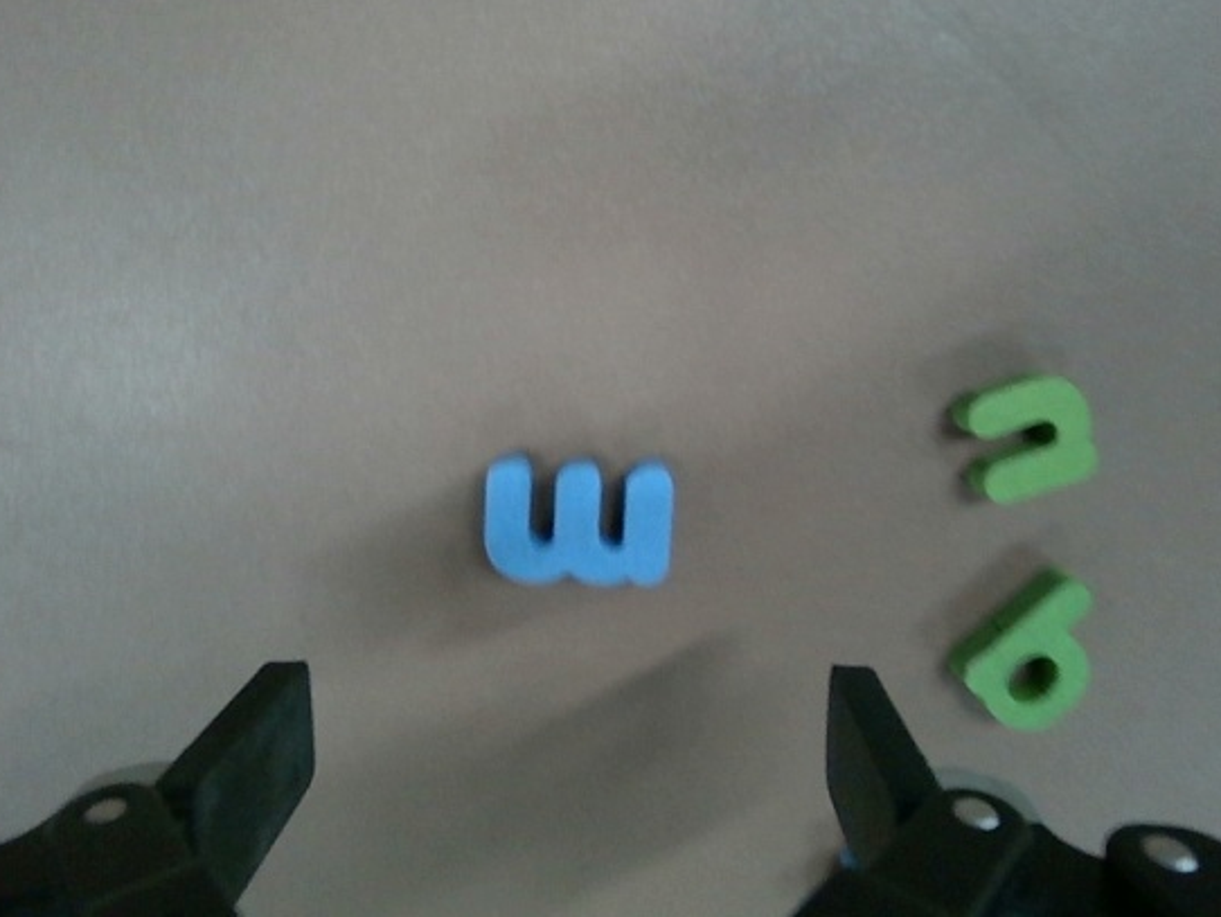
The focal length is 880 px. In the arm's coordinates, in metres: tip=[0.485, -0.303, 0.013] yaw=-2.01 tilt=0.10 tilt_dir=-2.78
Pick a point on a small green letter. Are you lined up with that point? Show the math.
Small green letter: at (1026, 663)
Spot straight below the gripper: (568, 665)
Offset right in the picture ≈ 0.101 m
Offset up in the picture ≈ -0.005 m
Picture right, in the arm's axes = (cos(yaw), sin(yaw)) = (cos(-2.01), sin(-2.01)) = (-0.425, -0.905)
Picture up, in the arm's axes = (-sin(yaw), cos(yaw)) = (0.905, -0.425)
Move = offset right × picture right + offset up × picture up = 0.101 × (-0.425, -0.905) + (-0.005) × (0.905, -0.425) = (-0.047, -0.089) m
New position = tip + move = (0.485, -0.303) + (-0.047, -0.089) = (0.438, -0.392) m
Distance to move = √((-0.047)² + (-0.089)²) = 0.101 m
Lined up (within 0.02 m)? 0.101 ≥ 0.02, so no
